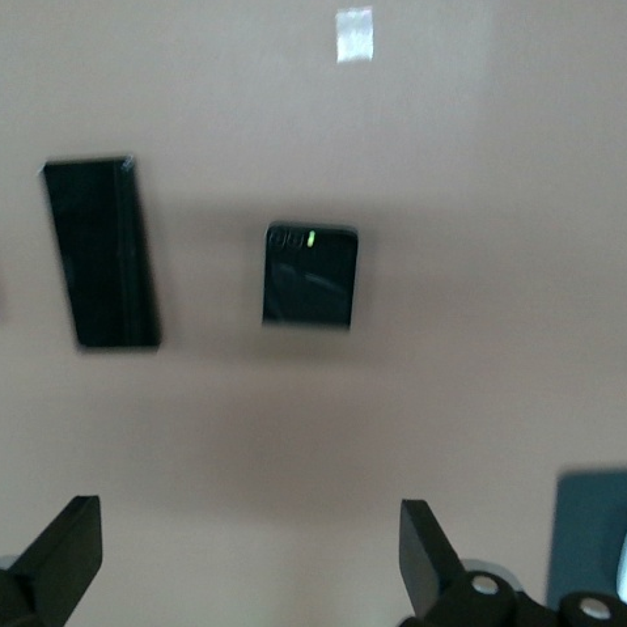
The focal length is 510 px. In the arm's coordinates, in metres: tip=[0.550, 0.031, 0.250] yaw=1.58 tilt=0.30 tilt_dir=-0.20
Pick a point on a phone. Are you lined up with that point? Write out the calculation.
Phone: at (310, 259)
Going straight down, the gripper lands at: (290, 276)
Offset right in the picture: about 0.016 m
Offset up in the picture: about 0.014 m
Picture right, in the arm's axes = (cos(yaw), sin(yaw)) = (cos(1.58), sin(1.58)) = (-0.009, 1.000)
Picture up, in the arm's axes = (-sin(yaw), cos(yaw)) = (-1.000, -0.009)
Move = offset right * picture right + offset up * picture up = 0.016 * (-0.009, 1.000) + 0.014 * (-1.000, -0.009) = (-0.014, 0.016) m
Target = tip + move = (0.550, 0.031) + (-0.014, 0.016) = (0.536, 0.047) m
Distance to move = sqrt((-0.014)^2 + 0.016^2) = 0.021 m
Lined up (within 0.02 m)? 0.021 >= 0.02, so no
